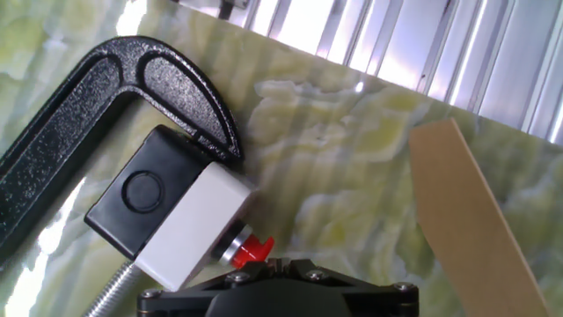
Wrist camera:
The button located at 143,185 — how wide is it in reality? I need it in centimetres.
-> 2.2 cm.
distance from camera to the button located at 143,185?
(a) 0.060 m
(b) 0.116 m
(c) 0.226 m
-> c
